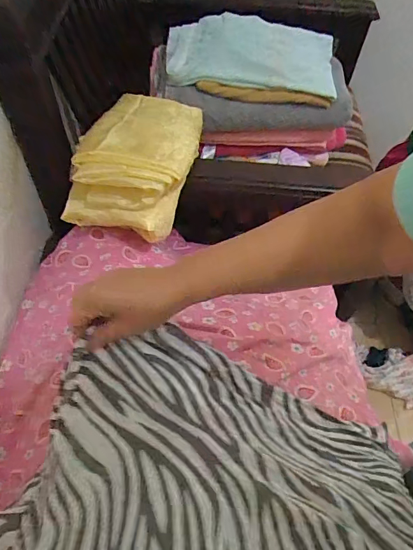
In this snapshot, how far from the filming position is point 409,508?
421 millimetres

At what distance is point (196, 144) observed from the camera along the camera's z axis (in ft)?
2.205

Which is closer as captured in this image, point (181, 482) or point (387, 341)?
point (181, 482)

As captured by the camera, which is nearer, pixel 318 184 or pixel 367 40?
pixel 318 184

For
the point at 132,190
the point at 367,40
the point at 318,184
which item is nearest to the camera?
the point at 132,190

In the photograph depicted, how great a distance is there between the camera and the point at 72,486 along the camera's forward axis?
36.9 cm

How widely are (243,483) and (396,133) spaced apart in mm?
1239

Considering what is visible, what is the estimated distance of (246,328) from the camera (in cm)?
55.7

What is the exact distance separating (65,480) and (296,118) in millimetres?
666

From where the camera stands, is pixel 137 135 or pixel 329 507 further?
pixel 137 135

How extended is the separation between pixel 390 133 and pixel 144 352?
115.8cm

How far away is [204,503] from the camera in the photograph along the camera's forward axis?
371 millimetres

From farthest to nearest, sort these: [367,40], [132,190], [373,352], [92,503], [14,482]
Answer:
[373,352]
[367,40]
[132,190]
[14,482]
[92,503]

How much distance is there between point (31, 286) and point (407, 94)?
41.78 inches

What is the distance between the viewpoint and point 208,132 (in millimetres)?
773

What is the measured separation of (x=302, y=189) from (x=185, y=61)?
29.6 cm

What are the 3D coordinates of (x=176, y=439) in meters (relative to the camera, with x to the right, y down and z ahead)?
(-0.028, 0.153, 0.399)

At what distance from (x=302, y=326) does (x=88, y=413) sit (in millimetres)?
312

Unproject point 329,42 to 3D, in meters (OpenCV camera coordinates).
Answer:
(0.220, -0.417, 0.770)

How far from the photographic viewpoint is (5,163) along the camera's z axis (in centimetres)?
59.4

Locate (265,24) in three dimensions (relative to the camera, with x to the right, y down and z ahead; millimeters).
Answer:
(101, -431, 736)

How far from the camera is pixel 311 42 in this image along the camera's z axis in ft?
2.502

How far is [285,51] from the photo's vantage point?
0.746 metres
